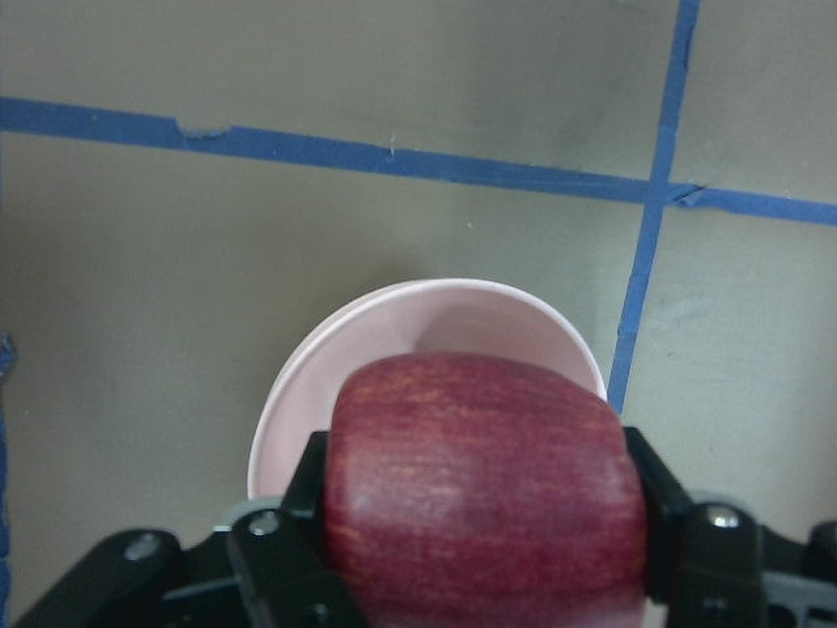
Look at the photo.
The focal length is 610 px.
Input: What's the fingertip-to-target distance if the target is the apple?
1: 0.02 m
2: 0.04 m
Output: 2
